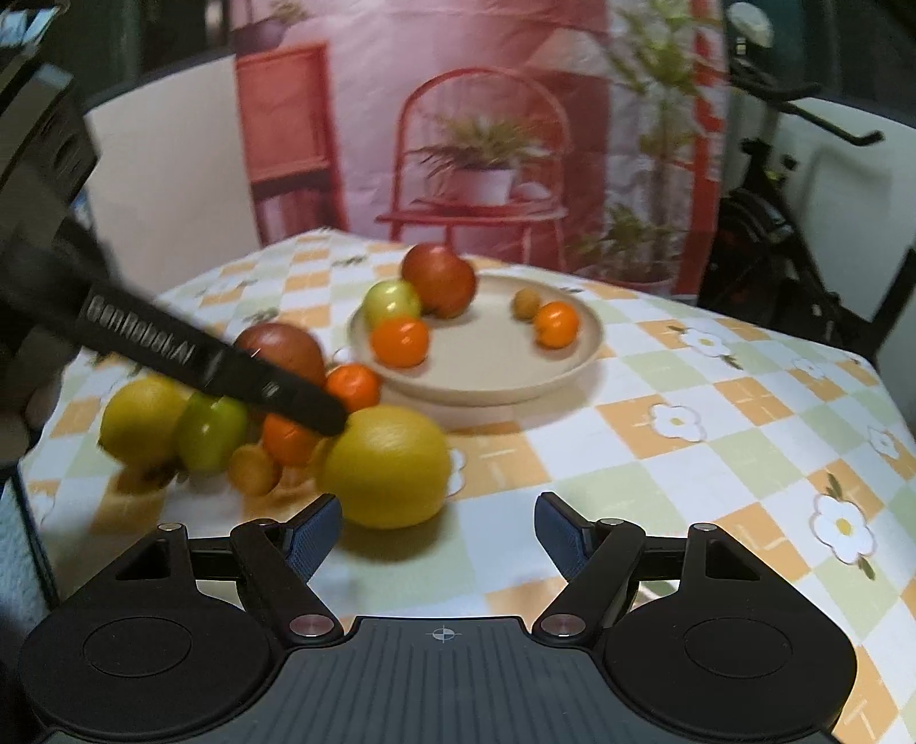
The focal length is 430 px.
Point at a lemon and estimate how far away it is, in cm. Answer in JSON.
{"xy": [386, 469], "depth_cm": 17.4}
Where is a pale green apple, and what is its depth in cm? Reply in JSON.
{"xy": [393, 298], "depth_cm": 32.0}
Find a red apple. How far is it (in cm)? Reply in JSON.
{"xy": [443, 280], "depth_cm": 34.3}
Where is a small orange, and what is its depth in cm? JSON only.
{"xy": [558, 319], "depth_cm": 31.2}
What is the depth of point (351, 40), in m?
0.65
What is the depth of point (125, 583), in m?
0.06
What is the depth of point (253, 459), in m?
0.21
